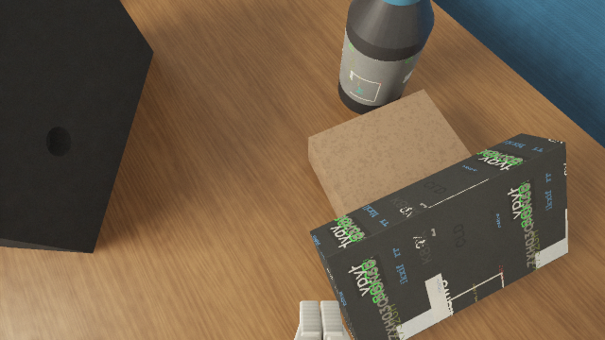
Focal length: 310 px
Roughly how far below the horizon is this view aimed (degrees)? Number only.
69
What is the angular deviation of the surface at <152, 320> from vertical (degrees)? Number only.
90
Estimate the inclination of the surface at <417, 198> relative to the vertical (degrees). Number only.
41
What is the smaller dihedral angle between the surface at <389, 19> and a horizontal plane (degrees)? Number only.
59
